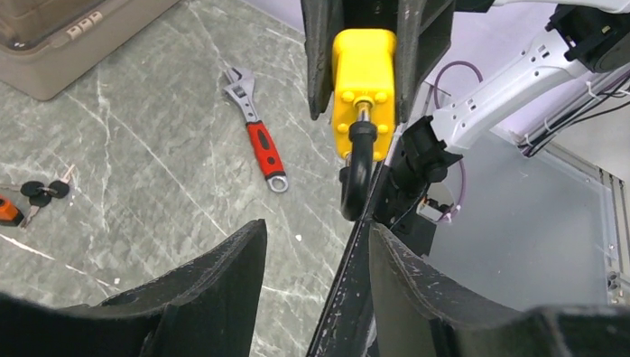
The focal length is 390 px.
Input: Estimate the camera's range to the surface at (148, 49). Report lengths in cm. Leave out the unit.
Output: 68.3
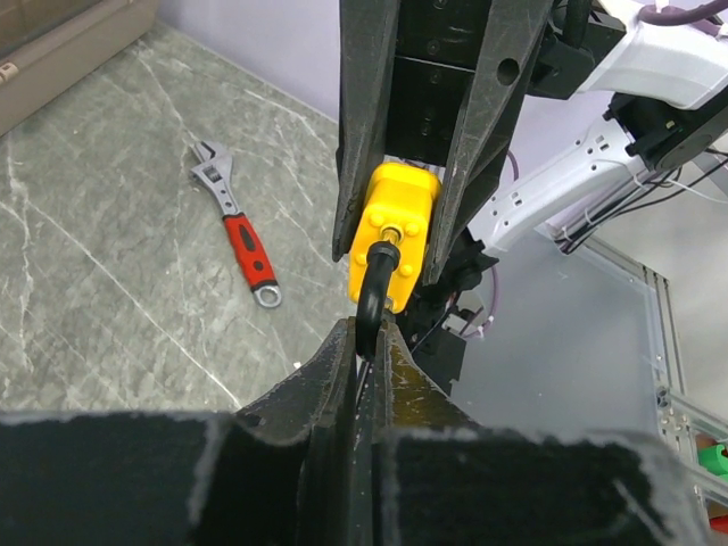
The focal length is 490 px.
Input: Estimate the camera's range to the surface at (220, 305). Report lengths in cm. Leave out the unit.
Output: 57.5
